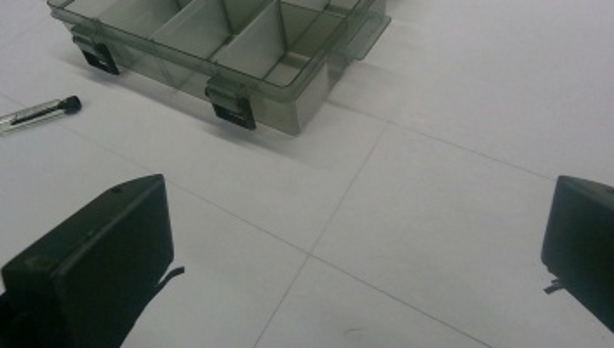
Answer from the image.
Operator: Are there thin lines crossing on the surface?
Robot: Yes, thin lines cross on the surface.
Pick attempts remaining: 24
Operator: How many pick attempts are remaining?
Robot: 24 pick attempts
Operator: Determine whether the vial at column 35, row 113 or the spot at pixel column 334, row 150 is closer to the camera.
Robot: the spot at pixel column 334, row 150
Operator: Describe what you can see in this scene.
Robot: A see-through, grey-green plastic case with compartments and dark latches sits on a pale surface. A small clear tube with a black cap lies to its left. Two dark gripper fingers reach in from the lower left and the right.
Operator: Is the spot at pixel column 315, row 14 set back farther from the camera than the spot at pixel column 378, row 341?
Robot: yes
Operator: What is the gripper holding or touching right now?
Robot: The gripper isn't holding or touching anything.
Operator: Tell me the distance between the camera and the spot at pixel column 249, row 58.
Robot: 231 millimeters
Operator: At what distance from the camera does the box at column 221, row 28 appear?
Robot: 264 millimeters
